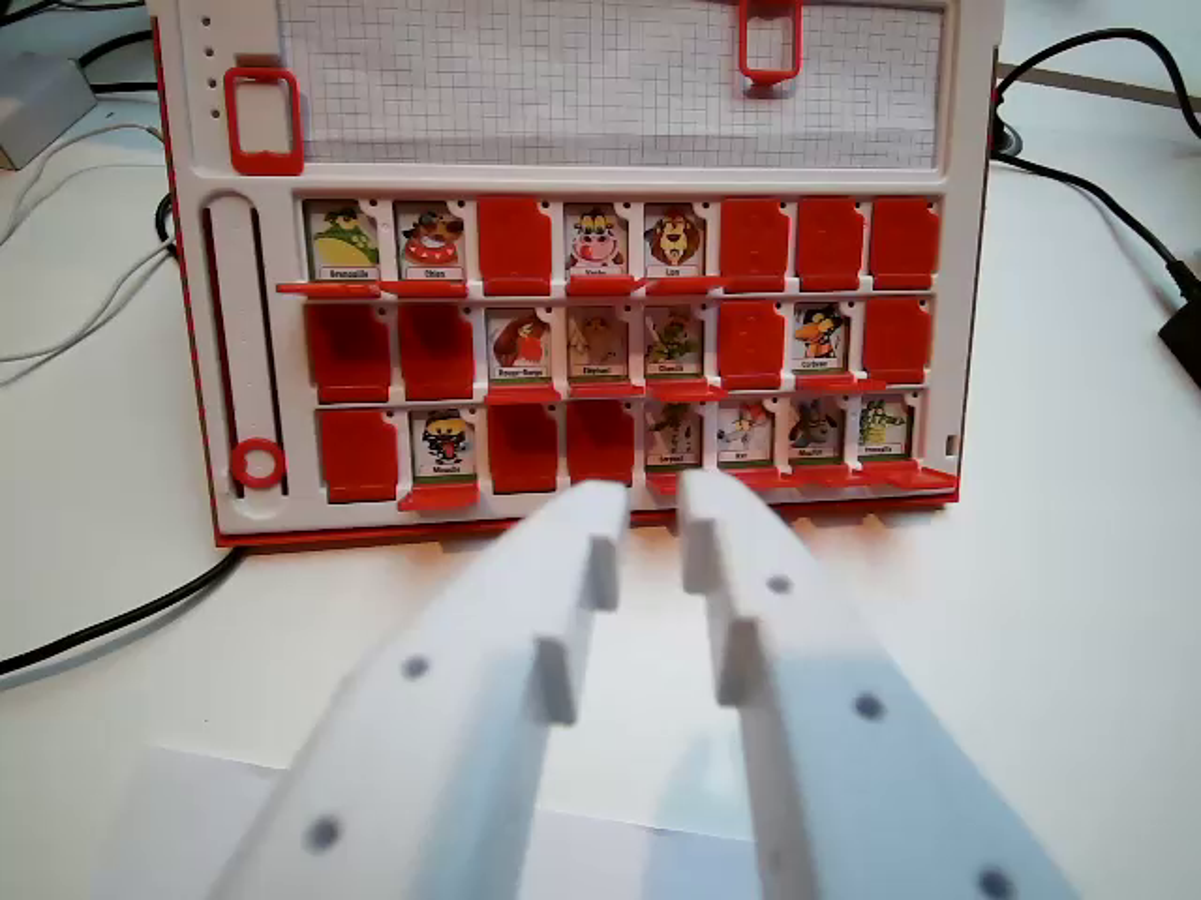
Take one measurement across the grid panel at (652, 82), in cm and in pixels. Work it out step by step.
Real span ≈ 23.6 cm
Endpoints: (298, 78), (936, 86)
Span in the image = √((936 − 298)² + (86 − 78)²) = 638 px
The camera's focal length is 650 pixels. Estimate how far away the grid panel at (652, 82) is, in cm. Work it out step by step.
Depth = focal length × real span ÷ span in the image = 650 × 23.6 ÷ 638 = 24.0 cm
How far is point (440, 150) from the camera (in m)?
0.237
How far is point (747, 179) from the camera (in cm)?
25.1
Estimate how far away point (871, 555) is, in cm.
27.7
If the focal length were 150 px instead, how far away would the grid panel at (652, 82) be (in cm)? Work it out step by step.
Depth = focal length × real span ÷ span in the image = 150 × 23.6 ÷ 638 = 5.5 cm
